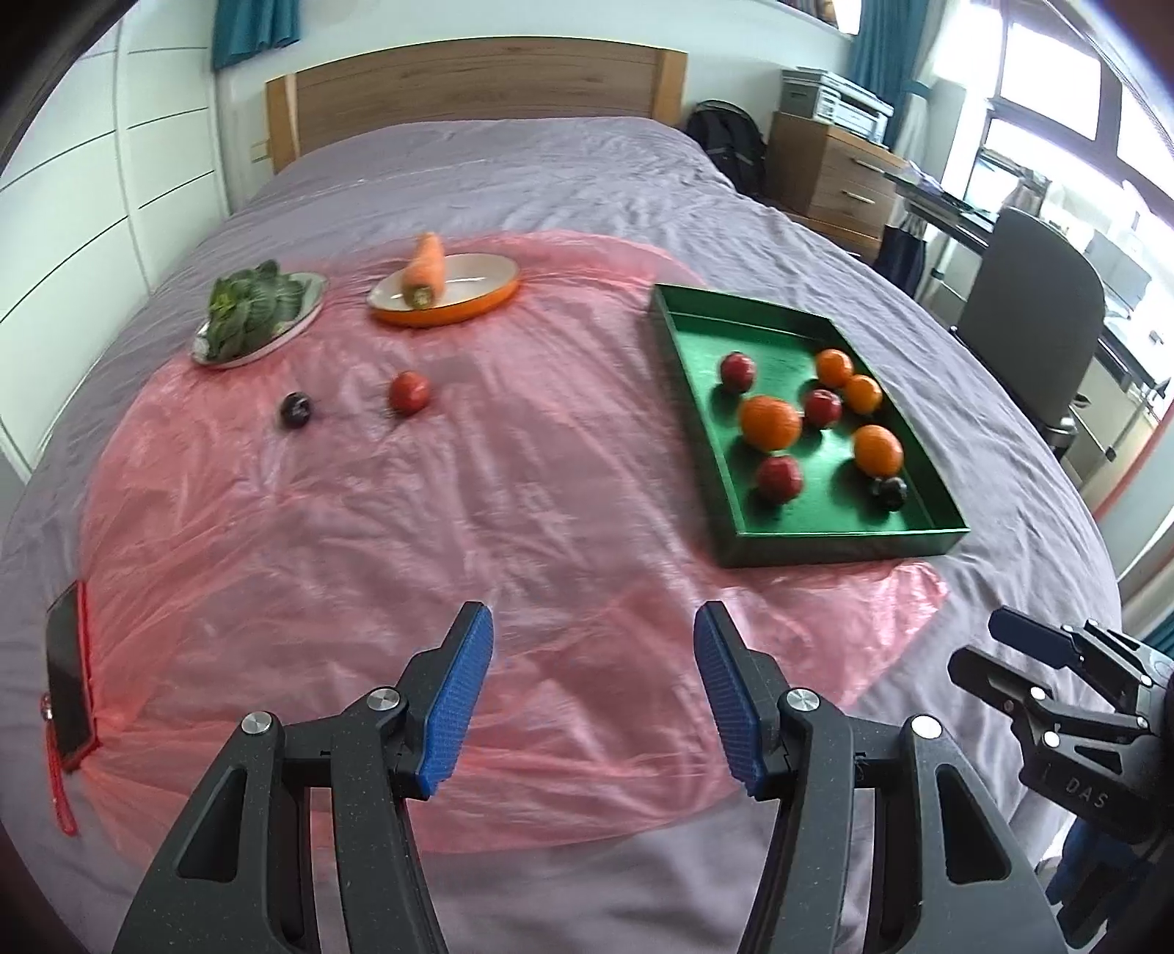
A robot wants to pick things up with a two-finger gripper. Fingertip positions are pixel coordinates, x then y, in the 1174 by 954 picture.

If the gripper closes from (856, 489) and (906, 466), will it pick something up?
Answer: Yes

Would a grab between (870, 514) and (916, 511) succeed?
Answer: No

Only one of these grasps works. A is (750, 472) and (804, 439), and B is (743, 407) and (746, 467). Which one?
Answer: B

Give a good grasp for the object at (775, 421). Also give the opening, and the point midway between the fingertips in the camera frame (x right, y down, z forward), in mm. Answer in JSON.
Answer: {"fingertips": [[723, 418], [801, 454]], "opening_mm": 65, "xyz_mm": [130, -44, 318]}

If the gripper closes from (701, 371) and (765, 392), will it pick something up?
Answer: Yes

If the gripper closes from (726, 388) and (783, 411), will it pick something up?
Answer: No

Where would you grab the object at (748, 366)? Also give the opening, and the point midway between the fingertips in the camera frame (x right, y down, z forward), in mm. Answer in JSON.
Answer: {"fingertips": [[704, 374], [761, 397]], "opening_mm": 52, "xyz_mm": [121, -92, 357]}

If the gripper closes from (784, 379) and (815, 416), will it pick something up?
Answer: No

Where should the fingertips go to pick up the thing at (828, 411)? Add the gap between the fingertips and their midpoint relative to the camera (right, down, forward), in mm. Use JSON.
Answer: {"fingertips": [[801, 398], [833, 440]], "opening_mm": 51, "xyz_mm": [194, -65, 344]}

